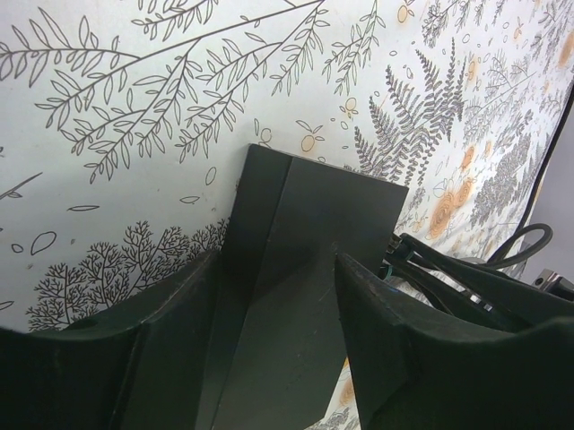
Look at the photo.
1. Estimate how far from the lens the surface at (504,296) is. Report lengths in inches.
7.3 inches.
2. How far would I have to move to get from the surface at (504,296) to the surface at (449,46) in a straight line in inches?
My estimate is 6.2 inches.
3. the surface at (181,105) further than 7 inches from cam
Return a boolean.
False
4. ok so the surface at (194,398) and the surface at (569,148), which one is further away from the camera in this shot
The surface at (569,148) is deeper.
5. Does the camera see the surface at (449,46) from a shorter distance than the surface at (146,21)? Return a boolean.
False
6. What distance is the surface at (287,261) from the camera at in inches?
Roughly 5.8 inches.
